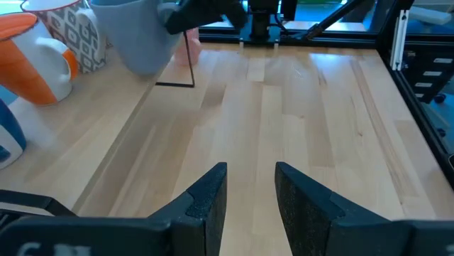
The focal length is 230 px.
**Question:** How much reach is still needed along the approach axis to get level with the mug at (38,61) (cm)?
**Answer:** 20cm

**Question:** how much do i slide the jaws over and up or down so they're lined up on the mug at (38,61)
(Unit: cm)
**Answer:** left by 25cm, up by 4cm

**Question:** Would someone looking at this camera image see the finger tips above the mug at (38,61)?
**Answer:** no

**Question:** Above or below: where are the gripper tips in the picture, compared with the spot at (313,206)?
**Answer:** above

